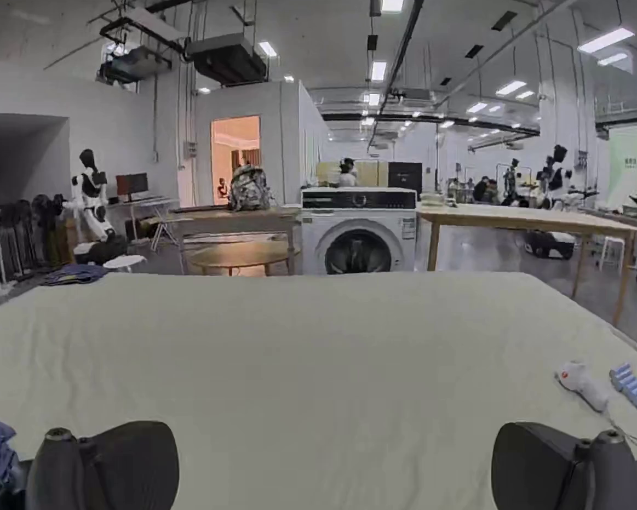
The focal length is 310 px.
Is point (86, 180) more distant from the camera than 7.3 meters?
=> No
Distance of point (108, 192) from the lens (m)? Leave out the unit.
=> 4.945
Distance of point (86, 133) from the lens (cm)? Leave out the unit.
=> 423.7
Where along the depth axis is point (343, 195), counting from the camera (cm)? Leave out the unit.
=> 155.5
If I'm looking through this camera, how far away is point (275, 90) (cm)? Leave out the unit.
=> 612.4
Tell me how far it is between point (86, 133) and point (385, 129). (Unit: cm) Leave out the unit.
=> 705.5
